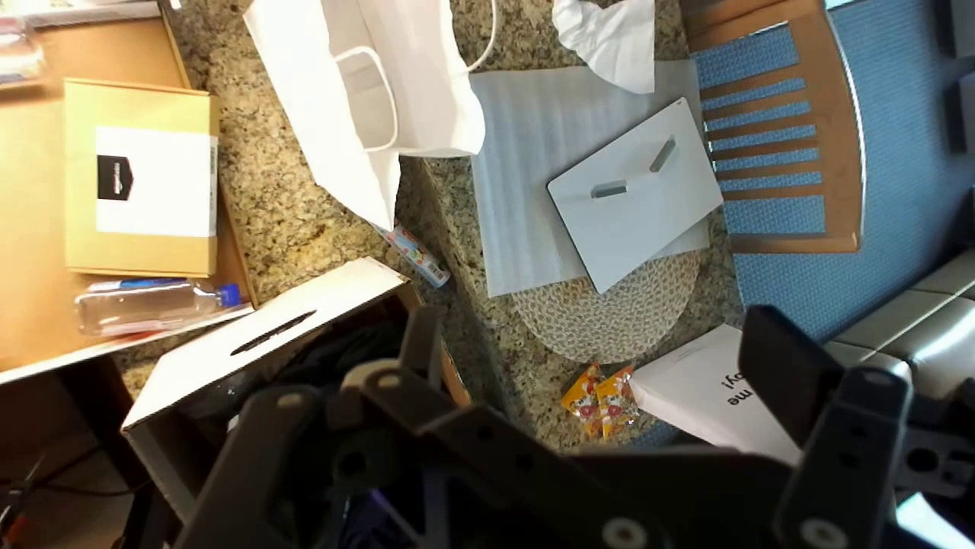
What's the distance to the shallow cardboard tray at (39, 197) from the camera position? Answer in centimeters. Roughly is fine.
69 cm
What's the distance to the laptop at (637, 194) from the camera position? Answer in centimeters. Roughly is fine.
90 cm
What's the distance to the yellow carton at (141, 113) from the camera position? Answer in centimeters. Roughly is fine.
69 cm
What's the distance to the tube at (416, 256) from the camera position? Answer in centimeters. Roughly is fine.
87 cm
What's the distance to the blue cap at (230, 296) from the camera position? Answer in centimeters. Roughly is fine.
75 cm
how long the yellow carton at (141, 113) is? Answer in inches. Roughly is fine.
9 in
